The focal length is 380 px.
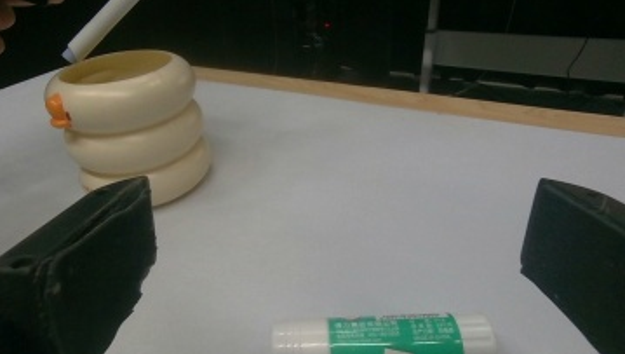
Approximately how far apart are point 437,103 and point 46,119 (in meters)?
0.473

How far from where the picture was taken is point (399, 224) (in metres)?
0.262

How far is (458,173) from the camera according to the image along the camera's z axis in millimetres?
308

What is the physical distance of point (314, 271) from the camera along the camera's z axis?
0.230 meters

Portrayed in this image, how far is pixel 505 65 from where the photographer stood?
1591 mm

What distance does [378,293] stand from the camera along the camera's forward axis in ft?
0.705

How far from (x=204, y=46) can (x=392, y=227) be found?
1.556 metres

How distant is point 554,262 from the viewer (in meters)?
0.077

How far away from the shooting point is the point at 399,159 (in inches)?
13.01

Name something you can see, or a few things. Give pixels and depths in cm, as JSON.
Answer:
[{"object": "green-and-white glue stick", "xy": [383, 344], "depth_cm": 16.5}, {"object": "cream ringed holder", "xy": [134, 128], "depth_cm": 24.7}]

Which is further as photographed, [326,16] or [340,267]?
[326,16]

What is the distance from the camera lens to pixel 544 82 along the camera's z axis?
1.650m

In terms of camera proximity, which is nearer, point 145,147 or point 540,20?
point 145,147

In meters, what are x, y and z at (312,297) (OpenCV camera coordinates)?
(0.000, 0.068, 0.214)

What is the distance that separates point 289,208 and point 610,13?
1.688m

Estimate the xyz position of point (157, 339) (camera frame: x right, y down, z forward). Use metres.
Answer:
(-0.081, 0.085, 0.195)

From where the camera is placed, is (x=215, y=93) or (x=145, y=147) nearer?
(x=145, y=147)

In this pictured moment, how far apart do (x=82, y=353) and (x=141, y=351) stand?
14.6cm
